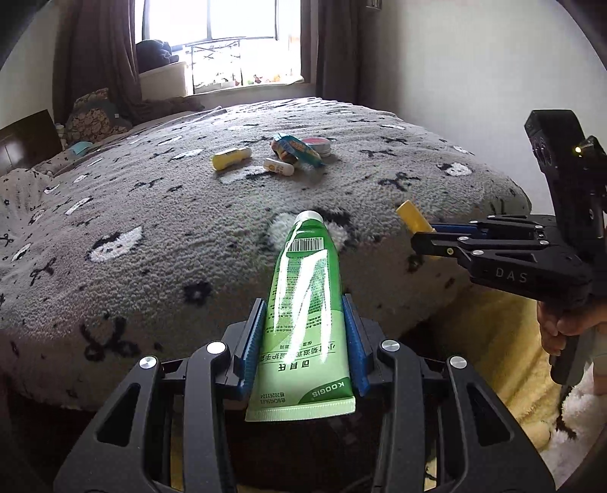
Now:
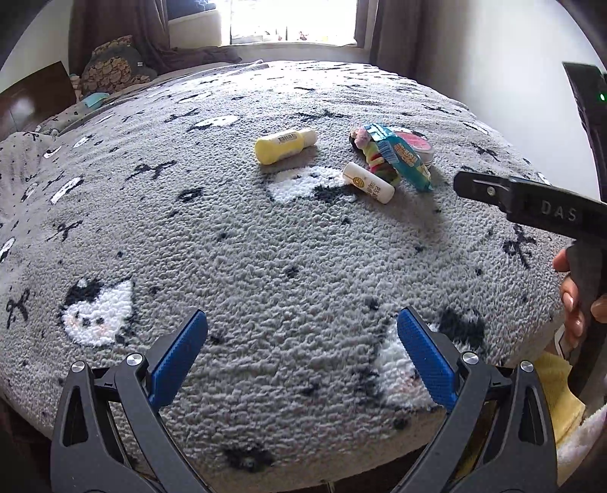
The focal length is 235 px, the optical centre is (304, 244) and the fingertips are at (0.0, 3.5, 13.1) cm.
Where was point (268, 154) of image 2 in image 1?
[220, 163]
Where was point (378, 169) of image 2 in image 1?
[284, 158]
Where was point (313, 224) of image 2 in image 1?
[243, 189]
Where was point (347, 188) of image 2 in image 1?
[266, 173]
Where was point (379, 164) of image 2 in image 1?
[285, 155]
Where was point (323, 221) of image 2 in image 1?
[249, 187]
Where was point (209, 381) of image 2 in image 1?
[181, 251]
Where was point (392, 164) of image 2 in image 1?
[292, 154]
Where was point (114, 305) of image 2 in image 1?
[130, 237]
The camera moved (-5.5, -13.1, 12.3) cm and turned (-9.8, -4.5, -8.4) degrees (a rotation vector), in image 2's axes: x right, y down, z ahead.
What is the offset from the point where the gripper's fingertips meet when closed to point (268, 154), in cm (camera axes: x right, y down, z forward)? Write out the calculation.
Same point in image 1: (220, 163)
Lens distortion: too large to triangulate
Estimated depth: about 23.6 cm
Right of the camera: about -3.8 cm
Down from the camera: about -9.6 cm
From the fingertips = (right, down, depth) - fingertips = (-3.8, -9.6, 23.6) - (0.0, 3.5, 13.1) = (-3.8, -13.1, 10.5) cm
Between the fingers? no
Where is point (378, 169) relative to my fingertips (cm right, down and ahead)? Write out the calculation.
Same point in image 1: (284, 158)
Lens distortion: small
Corrected for the turn = (284, 158) rotated by (9.8, 4.5, 8.4) degrees = (319, 108)
Shift in y = 108 - 169 = -61 px
Pixels from centre = 108 - 244 = -136 px
Depth = (focal length * move down - pixels from centre * move ahead) / shift = (235 * (-13.1) - (-136) * 12.3) / (-61) = (-3078.5 - (-1672.8)) / (-61) = -1405.7 / (-61) = 23.0 cm
Right of the camera: about 7.9 cm
Down from the camera: about -7.9 cm
From the fingertips = (right, down, depth) - fingertips = (7.9, -7.9, 23.0) - (0.0, 3.5, 13.1) = (7.9, -11.4, 9.9) cm
Between the fingers? no
